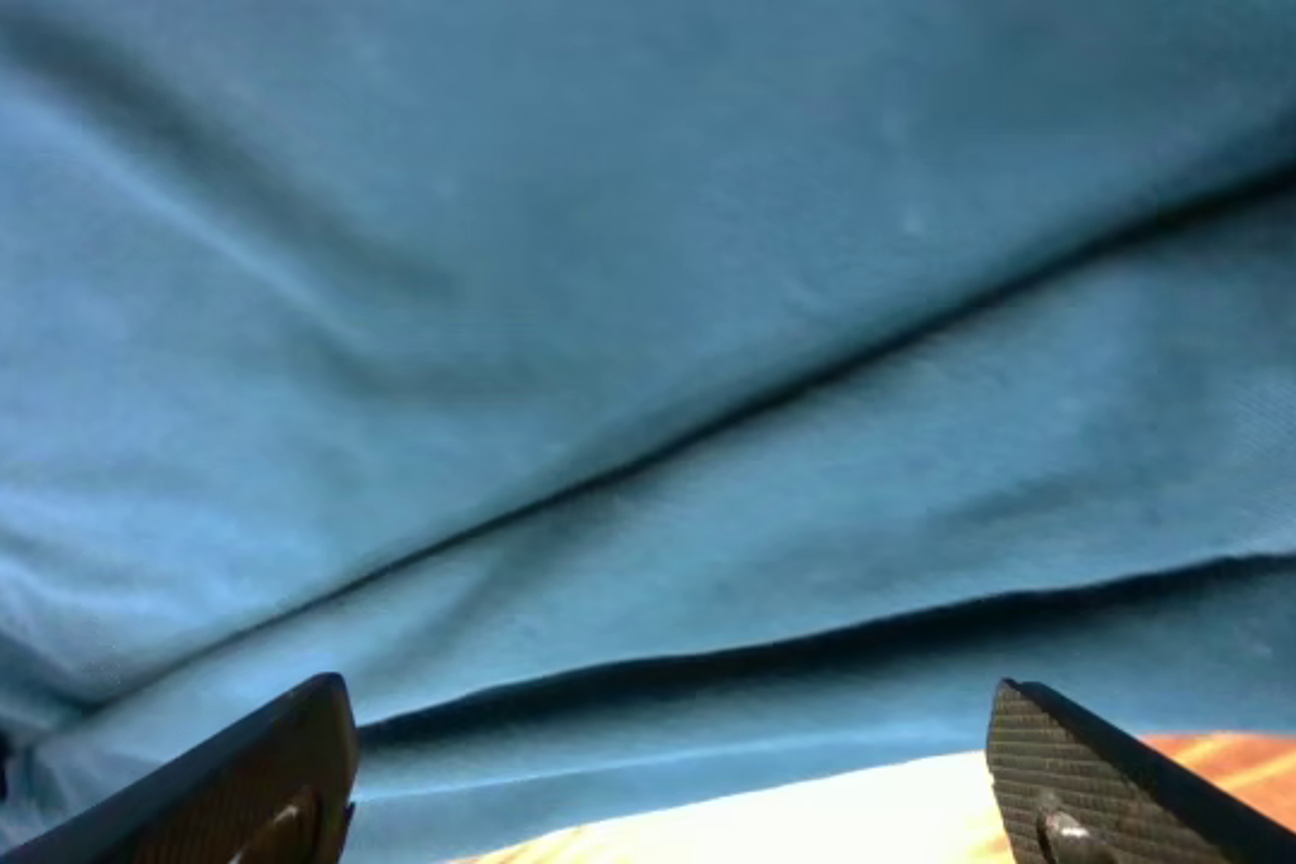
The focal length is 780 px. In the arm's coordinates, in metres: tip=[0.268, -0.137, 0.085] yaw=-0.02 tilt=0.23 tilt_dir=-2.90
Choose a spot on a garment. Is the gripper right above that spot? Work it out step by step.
Garment: at (682, 380)
Spot straight below the gripper: (785, 391)
Gap right in the picture: about -0.024 m
Gap up in the picture: about 0.000 m
Picture right, in the arm's axes = (cos(yaw), sin(yaw)) = (cos(-0.02), sin(-0.02)) = (1.000, -0.020)
Picture up, in the arm's axes = (-sin(yaw), cos(yaw)) = (0.020, 1.000)
Move = gap right * picture right + gap up * picture up = -0.024 * (1.000, -0.020) + 0.000 * (0.020, 1.000) = (-0.024, 0.000) m
Goal = tip + move = (0.268, -0.137) + (-0.024, 0.000) = (0.244, -0.137) m
Length of the move = sqrt((-0.024)^2 + 0.000^2) = 0.024 m
Lined up (within 0.02 m)? 0.024 >= 0.02, so no
